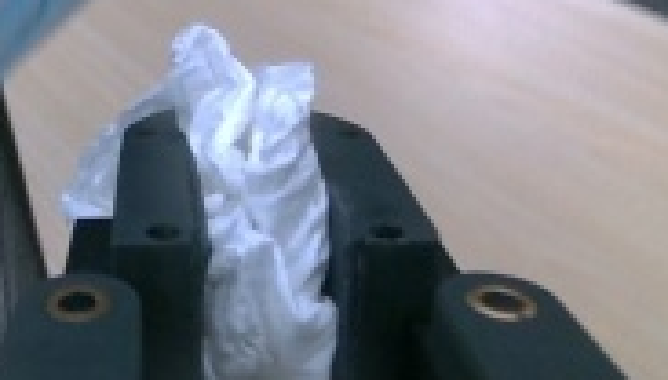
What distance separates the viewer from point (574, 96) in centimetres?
42.2

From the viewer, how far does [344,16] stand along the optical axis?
46.1 centimetres

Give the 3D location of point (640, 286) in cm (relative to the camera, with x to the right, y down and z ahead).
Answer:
(11.8, 3.7, 34.8)

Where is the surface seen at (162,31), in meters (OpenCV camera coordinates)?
(-0.099, -0.092, 0.446)

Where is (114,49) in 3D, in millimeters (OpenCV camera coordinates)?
(-124, -79, 433)

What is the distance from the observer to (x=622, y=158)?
395 millimetres

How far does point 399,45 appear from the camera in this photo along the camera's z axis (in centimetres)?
44.5

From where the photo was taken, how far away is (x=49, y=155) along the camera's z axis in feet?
1.235

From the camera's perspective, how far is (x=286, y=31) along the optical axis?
450 mm

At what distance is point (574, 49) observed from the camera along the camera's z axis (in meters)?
0.449

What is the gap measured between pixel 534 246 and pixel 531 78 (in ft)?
0.361

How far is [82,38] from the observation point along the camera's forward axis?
439 millimetres

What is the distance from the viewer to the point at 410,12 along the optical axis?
466mm
